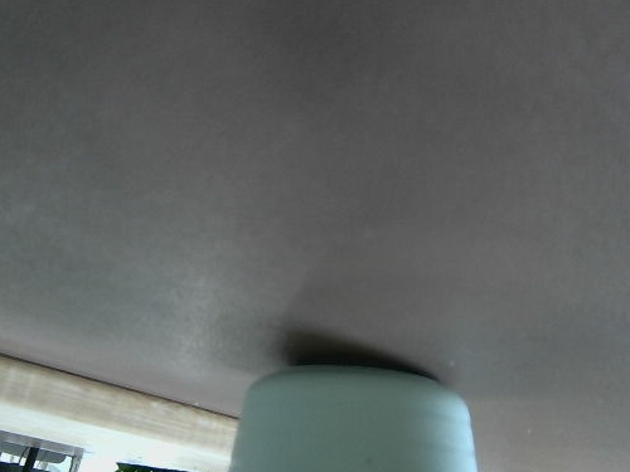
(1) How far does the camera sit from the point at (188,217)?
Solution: 8.5 cm
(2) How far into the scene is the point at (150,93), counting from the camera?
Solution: 6.0 cm
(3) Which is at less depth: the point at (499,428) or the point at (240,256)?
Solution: The point at (240,256)
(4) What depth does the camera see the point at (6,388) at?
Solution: 21.5 cm
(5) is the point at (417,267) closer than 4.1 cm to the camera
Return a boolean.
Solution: False
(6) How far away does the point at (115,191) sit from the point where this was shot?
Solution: 8.1 cm
